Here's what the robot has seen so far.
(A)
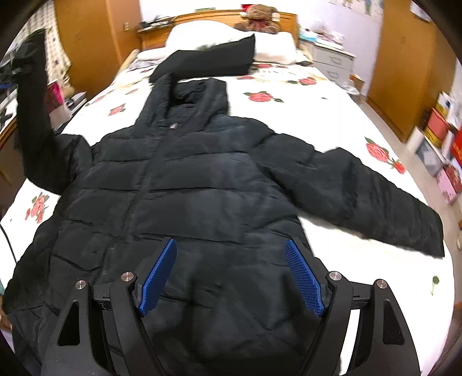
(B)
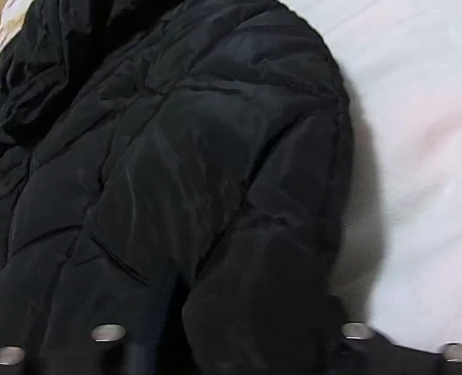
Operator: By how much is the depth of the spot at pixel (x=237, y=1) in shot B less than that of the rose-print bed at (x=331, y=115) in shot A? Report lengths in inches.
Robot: 10.5 inches
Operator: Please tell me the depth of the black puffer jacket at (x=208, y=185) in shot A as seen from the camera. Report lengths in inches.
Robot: 9.9 inches
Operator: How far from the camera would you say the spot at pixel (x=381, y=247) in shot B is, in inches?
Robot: 4.4 inches
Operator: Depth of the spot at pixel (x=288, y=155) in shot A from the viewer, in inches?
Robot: 10.7 inches
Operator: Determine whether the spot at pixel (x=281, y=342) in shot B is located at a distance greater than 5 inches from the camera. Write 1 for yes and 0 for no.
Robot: 0
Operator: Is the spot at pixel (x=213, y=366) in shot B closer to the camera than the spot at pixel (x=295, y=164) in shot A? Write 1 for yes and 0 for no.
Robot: 1
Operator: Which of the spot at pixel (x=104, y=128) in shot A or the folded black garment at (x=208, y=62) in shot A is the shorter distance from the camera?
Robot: the spot at pixel (x=104, y=128) in shot A
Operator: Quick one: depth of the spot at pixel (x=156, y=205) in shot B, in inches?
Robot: 4.8 inches
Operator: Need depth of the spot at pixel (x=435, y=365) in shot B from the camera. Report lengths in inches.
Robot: 2.6 inches
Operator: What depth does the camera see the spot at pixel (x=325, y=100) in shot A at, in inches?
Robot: 20.9 inches
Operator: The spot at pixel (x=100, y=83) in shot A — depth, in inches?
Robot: 40.5 inches
